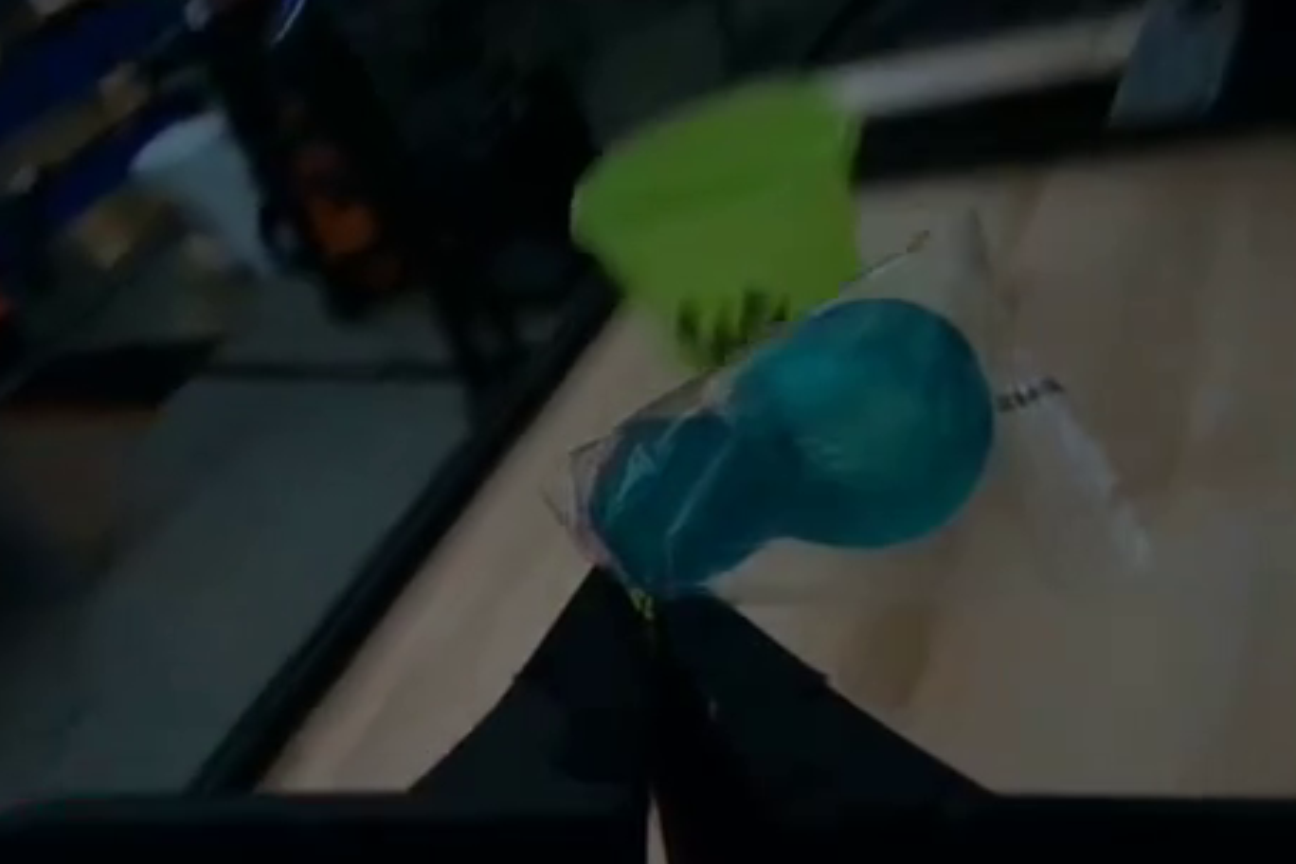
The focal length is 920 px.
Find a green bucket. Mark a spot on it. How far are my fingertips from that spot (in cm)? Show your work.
Where the fingertips would meet: at (657, 615), depth: about 11.0 cm
Green bucket: at (700, 271), depth: about 43.9 cm
Ahead = object depth - fingertip depth = 43.9 - 11.0 = 32.9 cm
Right of the fingertips: about 5.1 cm
Down from the fingertips: about -10.6 cm
Distance = sqrt(ahead^2 + right^2 + down^2) = sqrt(32.9^2 + 5.1^2 + (-10.6)^2) = 34.9 cm
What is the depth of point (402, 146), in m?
1.983
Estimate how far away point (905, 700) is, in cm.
33.3
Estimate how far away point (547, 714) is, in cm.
6.9
